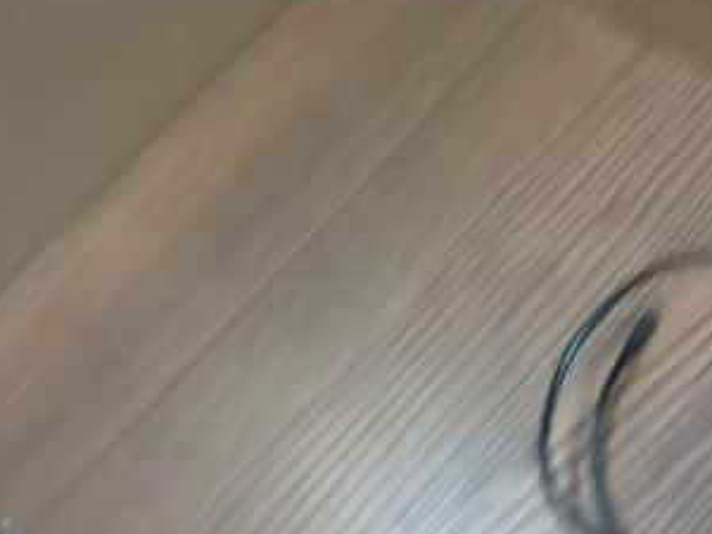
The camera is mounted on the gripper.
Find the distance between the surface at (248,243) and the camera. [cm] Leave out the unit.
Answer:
54.7
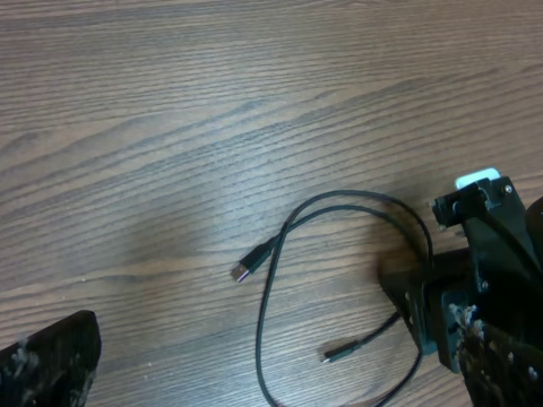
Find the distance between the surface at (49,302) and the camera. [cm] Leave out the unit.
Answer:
29.6
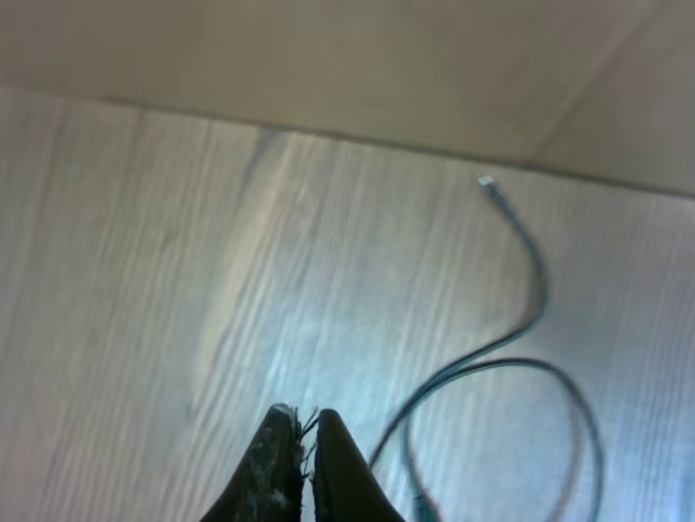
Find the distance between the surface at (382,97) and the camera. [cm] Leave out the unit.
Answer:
30.1
